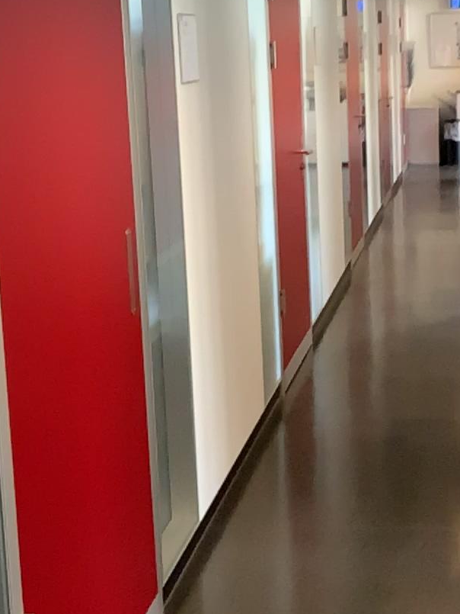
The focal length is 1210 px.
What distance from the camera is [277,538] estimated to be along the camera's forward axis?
13.4ft

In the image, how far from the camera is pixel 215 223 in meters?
4.22

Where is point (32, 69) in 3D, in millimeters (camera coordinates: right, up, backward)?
(-413, 497, -2568)

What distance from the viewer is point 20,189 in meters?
2.52

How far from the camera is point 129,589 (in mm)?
3186

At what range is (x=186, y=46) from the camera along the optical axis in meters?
3.86

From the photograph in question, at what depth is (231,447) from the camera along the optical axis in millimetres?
4628

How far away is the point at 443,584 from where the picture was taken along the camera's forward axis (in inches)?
143

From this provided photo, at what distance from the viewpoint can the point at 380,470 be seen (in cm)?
464

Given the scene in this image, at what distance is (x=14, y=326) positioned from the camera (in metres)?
2.47
